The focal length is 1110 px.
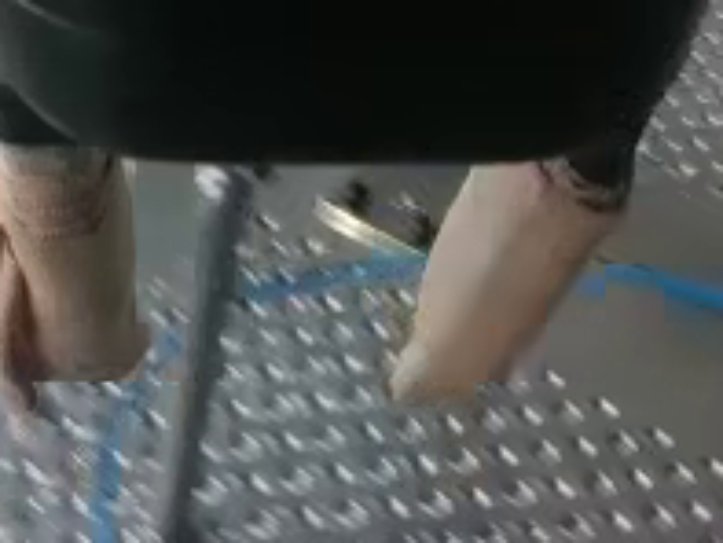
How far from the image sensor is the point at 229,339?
389mm

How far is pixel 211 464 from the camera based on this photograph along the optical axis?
35.4 cm

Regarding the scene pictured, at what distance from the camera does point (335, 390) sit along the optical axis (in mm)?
383

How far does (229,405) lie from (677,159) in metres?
0.237

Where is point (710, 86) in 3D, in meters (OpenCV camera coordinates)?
(0.158, -0.085, 0.538)

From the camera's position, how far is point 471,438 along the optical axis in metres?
0.381

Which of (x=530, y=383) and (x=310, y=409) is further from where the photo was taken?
(x=530, y=383)

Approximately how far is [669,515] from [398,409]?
92 mm

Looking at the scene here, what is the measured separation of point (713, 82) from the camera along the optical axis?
542mm

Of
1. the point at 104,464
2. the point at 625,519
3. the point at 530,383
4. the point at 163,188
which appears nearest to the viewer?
the point at 104,464

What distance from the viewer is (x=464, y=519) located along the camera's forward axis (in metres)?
0.360

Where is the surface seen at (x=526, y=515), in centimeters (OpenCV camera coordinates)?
(5.2, 7.8, 36.5)

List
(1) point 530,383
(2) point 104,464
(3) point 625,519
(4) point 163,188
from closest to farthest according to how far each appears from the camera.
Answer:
1. (2) point 104,464
2. (3) point 625,519
3. (1) point 530,383
4. (4) point 163,188

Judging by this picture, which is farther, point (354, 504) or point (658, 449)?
point (658, 449)

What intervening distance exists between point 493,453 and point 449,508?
1.11 inches

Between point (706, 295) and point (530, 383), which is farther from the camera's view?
point (706, 295)

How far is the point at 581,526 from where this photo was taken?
367mm

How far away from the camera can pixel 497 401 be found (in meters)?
0.393

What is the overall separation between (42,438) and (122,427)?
2.6 centimetres

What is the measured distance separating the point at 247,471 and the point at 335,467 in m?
0.029

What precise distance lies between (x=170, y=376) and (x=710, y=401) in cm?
19.0

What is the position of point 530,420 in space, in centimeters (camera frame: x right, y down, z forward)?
(5.7, 5.1, 39.4)

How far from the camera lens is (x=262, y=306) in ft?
1.318
